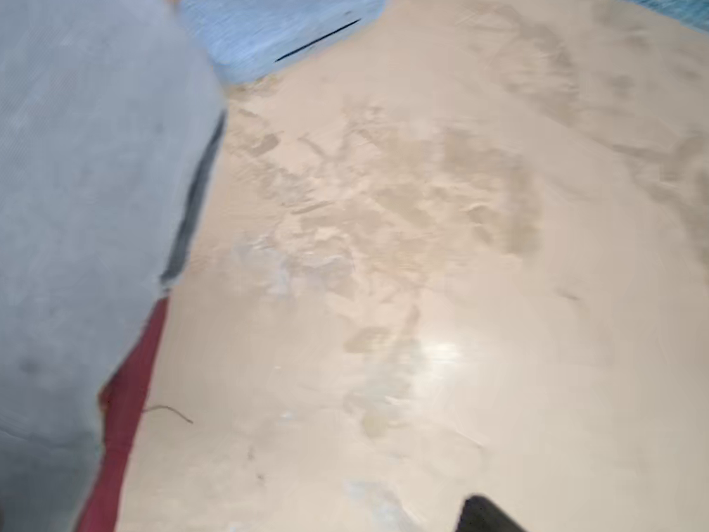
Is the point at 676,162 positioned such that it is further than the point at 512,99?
Yes

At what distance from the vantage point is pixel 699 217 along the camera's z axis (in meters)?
0.43

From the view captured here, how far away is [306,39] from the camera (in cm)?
28.8

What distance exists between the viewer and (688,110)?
1.590 ft

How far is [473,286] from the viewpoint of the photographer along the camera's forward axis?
30.7 cm

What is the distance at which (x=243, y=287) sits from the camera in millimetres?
238

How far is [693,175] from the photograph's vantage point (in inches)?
17.62

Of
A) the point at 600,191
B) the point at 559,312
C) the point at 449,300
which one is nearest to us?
the point at 449,300

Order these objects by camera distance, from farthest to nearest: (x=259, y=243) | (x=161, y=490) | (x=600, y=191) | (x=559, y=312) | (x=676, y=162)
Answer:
(x=676, y=162) > (x=600, y=191) > (x=559, y=312) > (x=259, y=243) > (x=161, y=490)

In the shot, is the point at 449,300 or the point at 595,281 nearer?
the point at 449,300

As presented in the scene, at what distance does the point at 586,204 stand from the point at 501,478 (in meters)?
0.20

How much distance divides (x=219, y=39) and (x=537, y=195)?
0.23 metres

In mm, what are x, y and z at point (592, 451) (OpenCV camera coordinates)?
(120, 92, 299)

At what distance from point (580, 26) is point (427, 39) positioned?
17.0 cm

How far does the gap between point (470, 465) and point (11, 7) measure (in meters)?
0.26

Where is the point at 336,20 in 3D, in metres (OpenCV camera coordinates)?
(-0.014, -0.146, 0.302)

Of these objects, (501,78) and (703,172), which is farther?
(703,172)

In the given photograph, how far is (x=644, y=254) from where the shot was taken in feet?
1.26

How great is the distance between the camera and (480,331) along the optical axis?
0.974 ft

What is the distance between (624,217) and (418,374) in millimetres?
211

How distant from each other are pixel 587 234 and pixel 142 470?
0.32 meters

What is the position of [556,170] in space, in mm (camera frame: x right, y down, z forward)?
(133, -64, 380)

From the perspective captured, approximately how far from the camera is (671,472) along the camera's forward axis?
0.32 meters
